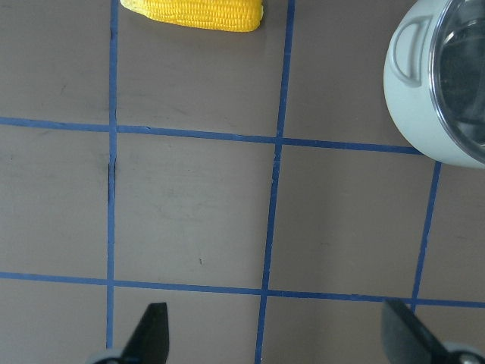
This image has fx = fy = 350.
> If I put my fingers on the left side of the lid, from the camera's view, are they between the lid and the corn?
Yes.
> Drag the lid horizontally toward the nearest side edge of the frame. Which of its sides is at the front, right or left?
Right.
